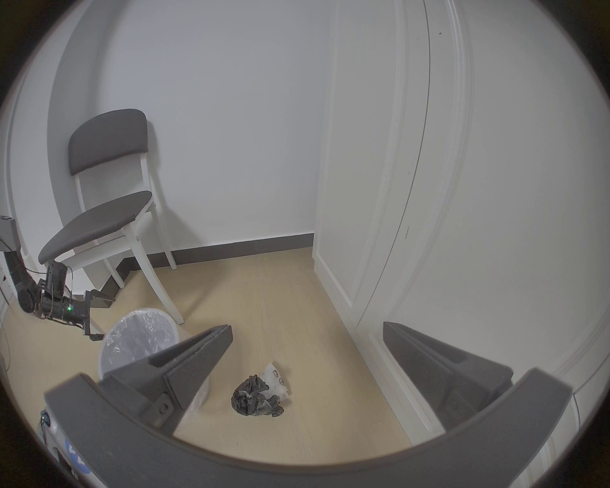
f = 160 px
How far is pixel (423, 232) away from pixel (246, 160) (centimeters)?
About 70.8 cm, straight-line.
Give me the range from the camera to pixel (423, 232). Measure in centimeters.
Maybe 23.1 cm.
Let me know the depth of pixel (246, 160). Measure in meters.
The depth is 0.652 m.
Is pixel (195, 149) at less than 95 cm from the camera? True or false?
True.
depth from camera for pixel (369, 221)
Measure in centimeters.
That's 36.2 cm.
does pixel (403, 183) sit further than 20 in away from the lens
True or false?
False.
